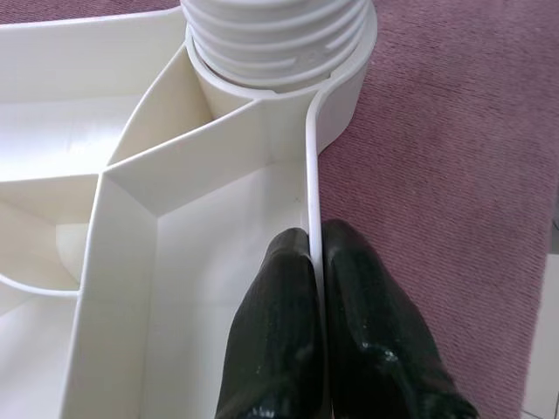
Q: need distance point (428, 141) to point (257, 29)
Report lengths in cm. Return JSON.
A: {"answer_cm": 9.3}
Q: What's the z-distance of point (14, 158) from the camera? Report lengths in cm. Return JSON.
A: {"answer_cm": 19.0}
Q: For my depth test, please say which of point (307, 44) and point (139, 374) is the farther object. Return JSON.
A: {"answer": "point (139, 374)"}
Q: Seen from the camera, which is farther off, point (257, 29) or point (464, 308)? Return JSON.
A: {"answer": "point (464, 308)"}
Q: Hey, which is nearer the camera, point (428, 141) or point (499, 389)? Return JSON.
A: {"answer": "point (499, 389)"}
